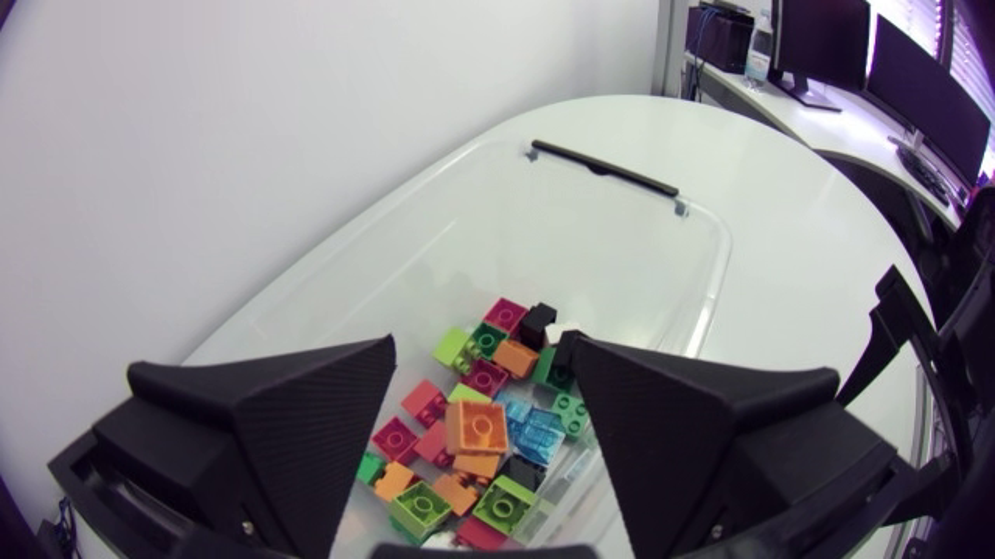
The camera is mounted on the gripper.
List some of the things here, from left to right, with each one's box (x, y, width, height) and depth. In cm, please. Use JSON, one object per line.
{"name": "clear plastic bin", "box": [187, 140, 544, 417], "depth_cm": 23.6}
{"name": "lime green toy block", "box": [356, 452, 30, 34], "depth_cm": 22.6}
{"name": "red toy block", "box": [372, 416, 46, 48], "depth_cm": 25.3}
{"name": "orange toy block", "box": [373, 461, 42, 41], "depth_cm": 21.9}
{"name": "lime green toy block", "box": [389, 481, 62, 58], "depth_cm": 19.0}
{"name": "red toy block", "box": [401, 380, 45, 47], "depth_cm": 26.0}
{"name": "red toy block", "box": [414, 421, 40, 48], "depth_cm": 23.6}
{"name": "orange toy block", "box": [432, 474, 47, 43], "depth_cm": 20.6}
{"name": "orange toy block", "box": [445, 401, 63, 54], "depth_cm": 22.6}
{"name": "lime green toy block", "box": [448, 382, 43, 20], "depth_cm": 26.7}
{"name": "red toy block", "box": [456, 516, 51, 35], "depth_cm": 18.7}
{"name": "red toy block", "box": [460, 359, 48, 39], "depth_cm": 28.5}
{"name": "lime green toy block", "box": [473, 475, 63, 61], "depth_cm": 19.0}
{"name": "red toy block", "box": [484, 298, 45, 37], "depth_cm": 32.7}
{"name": "orange toy block", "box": [491, 340, 47, 40], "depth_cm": 28.1}
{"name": "lime green toy block", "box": [552, 393, 37, 46], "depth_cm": 25.5}

